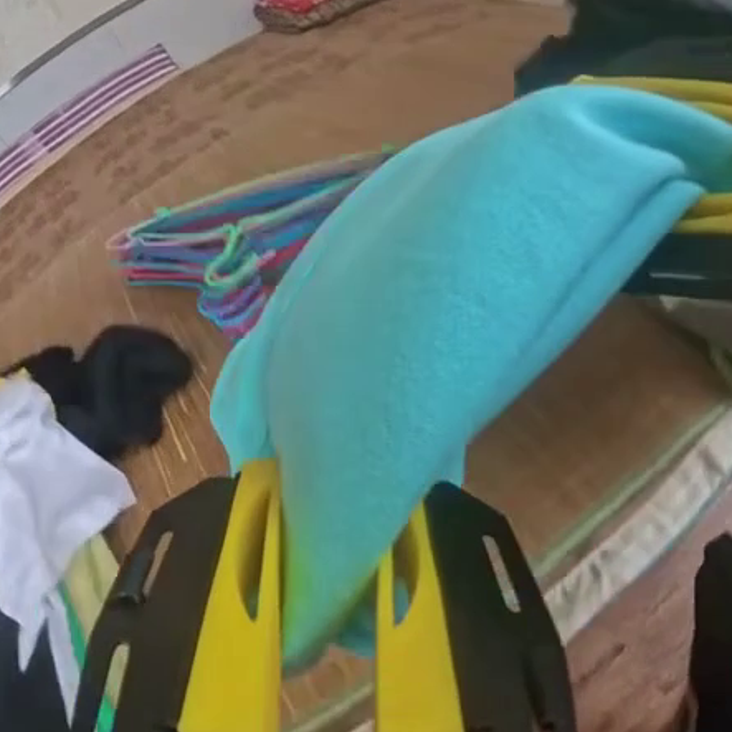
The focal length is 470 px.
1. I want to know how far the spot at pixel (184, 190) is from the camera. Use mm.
Roughly 851 mm
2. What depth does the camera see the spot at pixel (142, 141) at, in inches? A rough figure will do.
Roughly 46 in
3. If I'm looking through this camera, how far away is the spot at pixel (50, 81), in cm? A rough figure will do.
Roughly 130 cm
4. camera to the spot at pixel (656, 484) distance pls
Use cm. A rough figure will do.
Roughly 33 cm
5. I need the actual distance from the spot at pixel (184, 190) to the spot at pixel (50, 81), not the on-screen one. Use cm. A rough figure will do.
Roughly 113 cm
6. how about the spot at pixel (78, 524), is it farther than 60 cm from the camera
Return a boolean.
False
